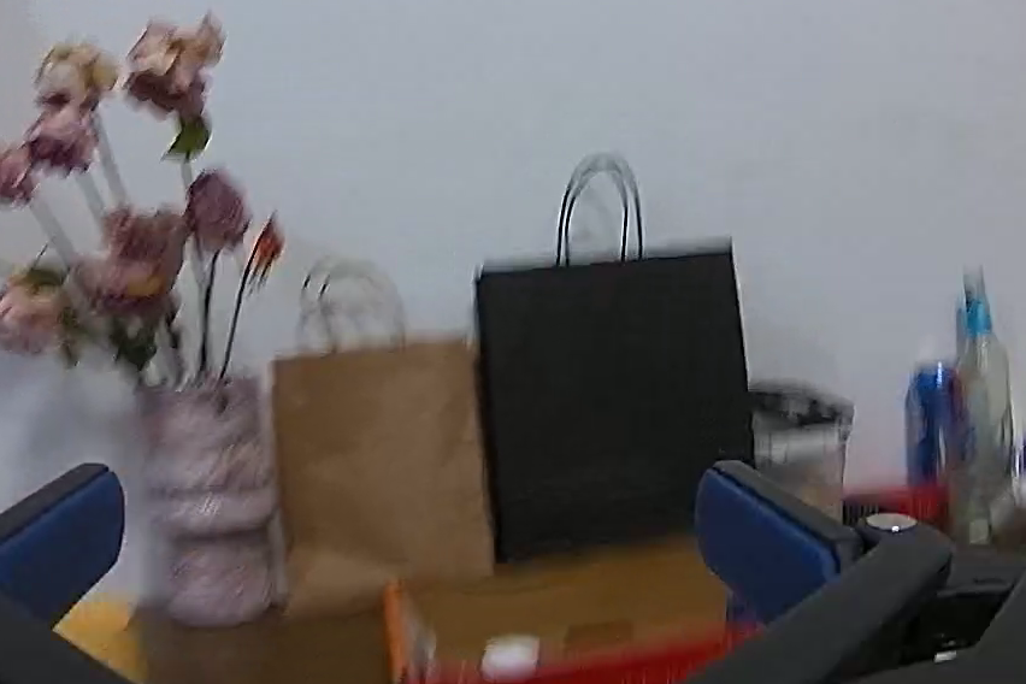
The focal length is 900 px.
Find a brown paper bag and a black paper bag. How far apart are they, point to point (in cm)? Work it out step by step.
Brown paper bag: pixel (379, 448), depth ≈ 86.6 cm
Black paper bag: pixel (607, 367), depth ≈ 82.7 cm
Difference in the image plane ≈ 23.1 cm
Depth difference = 86.6 − 82.7 = 3.9 cm
Distance = √(difference in the image plane² + depth difference²) = √(23.1² + 3.9²) = 23.4 cm
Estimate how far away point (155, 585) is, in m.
0.903
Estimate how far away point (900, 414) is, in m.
0.921
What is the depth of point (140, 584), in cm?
90.5
